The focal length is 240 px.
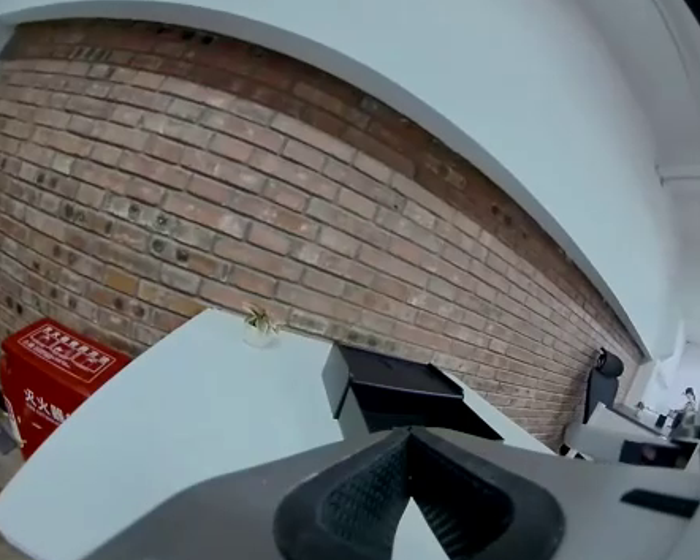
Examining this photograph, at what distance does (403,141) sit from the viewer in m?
0.649

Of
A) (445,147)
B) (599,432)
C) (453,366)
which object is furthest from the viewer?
(453,366)

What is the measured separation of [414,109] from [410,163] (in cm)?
15.4

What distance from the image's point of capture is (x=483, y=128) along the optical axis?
545mm

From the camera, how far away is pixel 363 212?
65.2cm

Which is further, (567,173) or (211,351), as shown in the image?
(567,173)

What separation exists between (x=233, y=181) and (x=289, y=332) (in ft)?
1.351

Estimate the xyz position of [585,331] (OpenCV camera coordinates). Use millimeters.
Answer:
(1364, 280, 957)

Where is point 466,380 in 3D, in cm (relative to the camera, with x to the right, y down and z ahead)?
(43.6, 38.7, 78.8)

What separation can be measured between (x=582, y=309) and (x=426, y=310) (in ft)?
3.412

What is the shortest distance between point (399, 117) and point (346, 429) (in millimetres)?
784

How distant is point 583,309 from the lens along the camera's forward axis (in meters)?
0.926

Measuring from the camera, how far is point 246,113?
1.850 ft

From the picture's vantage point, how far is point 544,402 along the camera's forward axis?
36.82 inches

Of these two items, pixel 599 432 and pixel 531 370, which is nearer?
pixel 599 432

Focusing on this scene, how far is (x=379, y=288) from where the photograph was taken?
2.243 ft

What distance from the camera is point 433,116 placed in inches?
21.32

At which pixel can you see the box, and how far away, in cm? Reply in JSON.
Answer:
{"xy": [391, 388], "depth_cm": 35.0}
